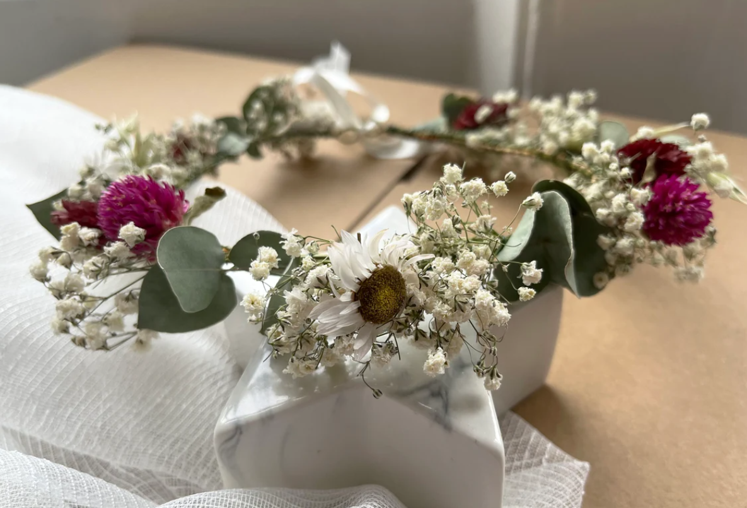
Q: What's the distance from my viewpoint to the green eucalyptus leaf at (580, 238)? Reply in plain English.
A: 37.9 centimeters or so.
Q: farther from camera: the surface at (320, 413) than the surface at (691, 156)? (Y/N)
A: N
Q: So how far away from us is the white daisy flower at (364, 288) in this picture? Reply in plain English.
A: The camera is 31.6 centimeters from the white daisy flower at (364, 288).
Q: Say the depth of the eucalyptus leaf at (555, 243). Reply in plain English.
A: Somewhere near 35.5 centimeters.
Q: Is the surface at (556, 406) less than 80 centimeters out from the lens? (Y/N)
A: Y
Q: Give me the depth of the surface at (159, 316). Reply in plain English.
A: It's about 36.0 centimeters away.
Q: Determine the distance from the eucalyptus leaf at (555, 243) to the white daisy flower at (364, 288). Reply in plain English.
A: They're about 8.2 centimeters apart.
